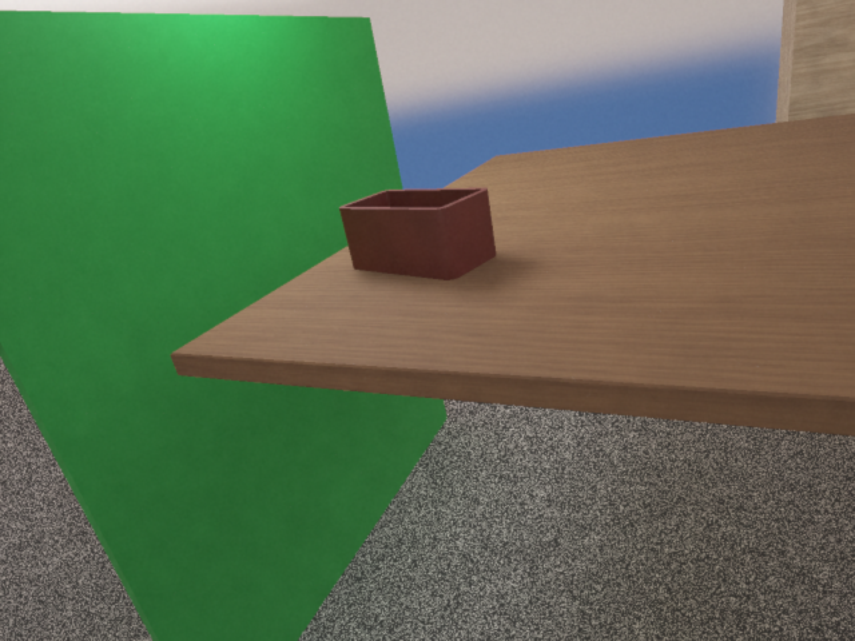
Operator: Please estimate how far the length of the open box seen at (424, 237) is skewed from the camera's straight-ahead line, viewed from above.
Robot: ~45°.
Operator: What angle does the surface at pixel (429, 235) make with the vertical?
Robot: ~0°.
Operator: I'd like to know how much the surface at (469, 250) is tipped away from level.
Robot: ~90°.
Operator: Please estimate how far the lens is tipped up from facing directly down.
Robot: ~67°.
